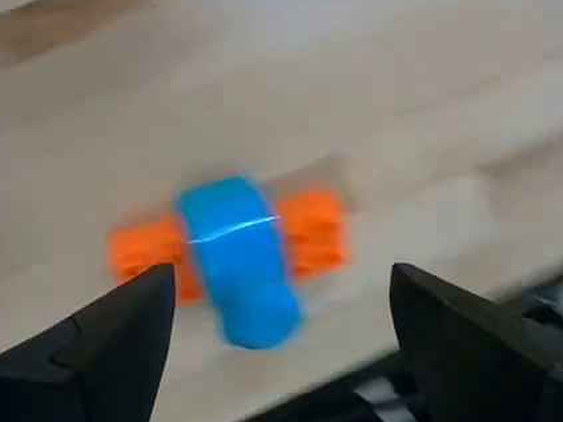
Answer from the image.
The range from the camera to the spot at pixel (155, 306) is 8.6 cm.
The range from the camera to the orange block seen at (143, 245) is 16.6 cm.
The range from the camera to the spot at pixel (193, 15) is 15.5 cm.
The range from the camera to the spot at pixel (216, 410) is 24.6 cm.
The range from the camera to the blue block seen at (238, 260) is 15.7 cm.
The range from the camera to the spot at pixel (233, 392) is 24.3 cm.
distance from the spot at pixel (99, 120) to the spot at pixel (155, 306) is roughly 10.2 cm
